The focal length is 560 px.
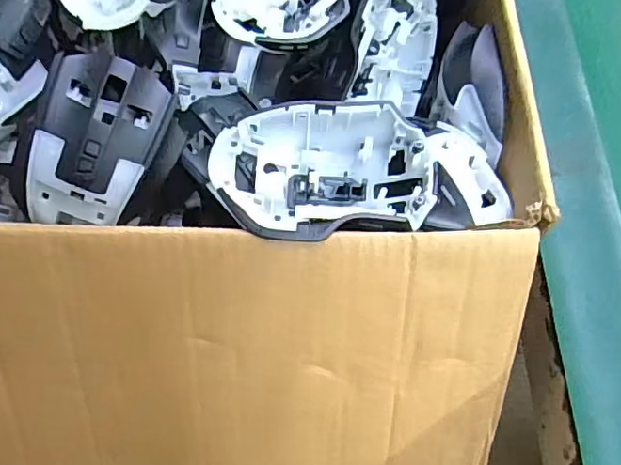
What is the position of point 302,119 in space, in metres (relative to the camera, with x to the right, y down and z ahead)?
(-0.005, -0.060, 0.306)

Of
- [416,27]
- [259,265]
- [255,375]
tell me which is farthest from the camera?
[416,27]

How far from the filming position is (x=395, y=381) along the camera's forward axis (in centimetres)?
31.8

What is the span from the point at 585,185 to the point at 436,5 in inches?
6.12

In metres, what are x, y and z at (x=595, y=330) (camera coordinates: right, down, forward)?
(0.154, 0.054, 0.309)

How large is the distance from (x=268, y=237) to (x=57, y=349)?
0.455 feet

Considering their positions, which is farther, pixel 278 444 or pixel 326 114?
pixel 278 444

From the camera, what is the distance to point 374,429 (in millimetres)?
331

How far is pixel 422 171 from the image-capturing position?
300 millimetres

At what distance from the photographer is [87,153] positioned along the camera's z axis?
0.892 ft

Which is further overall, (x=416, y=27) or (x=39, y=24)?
(x=416, y=27)

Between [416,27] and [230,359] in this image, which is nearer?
[230,359]

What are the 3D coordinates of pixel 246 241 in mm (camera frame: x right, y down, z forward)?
(-32, 5, 278)

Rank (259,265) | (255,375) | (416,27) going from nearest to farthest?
(259,265) → (255,375) → (416,27)

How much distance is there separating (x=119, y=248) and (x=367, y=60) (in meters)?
0.222

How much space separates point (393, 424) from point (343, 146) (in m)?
0.165

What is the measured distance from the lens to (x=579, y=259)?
33.1cm

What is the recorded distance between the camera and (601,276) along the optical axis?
32.4 centimetres

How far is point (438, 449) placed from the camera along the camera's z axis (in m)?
0.339

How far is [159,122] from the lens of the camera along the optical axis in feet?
0.928

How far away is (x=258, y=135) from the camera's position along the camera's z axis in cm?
30.5

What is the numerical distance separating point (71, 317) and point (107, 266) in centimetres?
4.0

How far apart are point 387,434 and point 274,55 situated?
0.243m
